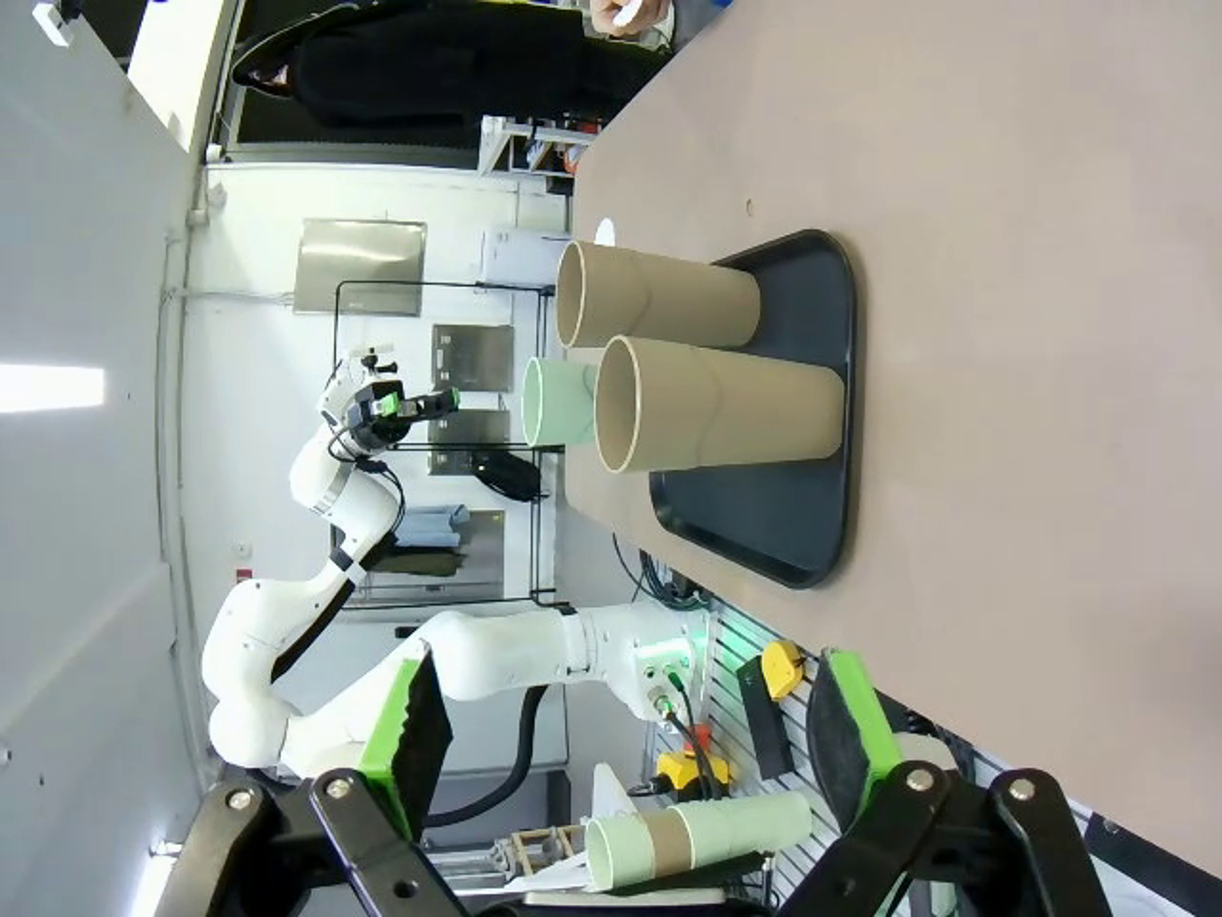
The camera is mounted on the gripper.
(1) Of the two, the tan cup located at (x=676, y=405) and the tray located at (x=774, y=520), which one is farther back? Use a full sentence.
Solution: Checking the tan cup located at (x=676, y=405) against the tray located at (x=774, y=520), the farther from the camera turns out to be the tray.
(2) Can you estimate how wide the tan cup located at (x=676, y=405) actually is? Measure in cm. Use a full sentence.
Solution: For the tan cup located at (x=676, y=405), the width is 7.1 cm.
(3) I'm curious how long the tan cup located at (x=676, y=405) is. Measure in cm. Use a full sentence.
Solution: Tip to tip, the tan cup located at (x=676, y=405) measures about 16.9 cm.
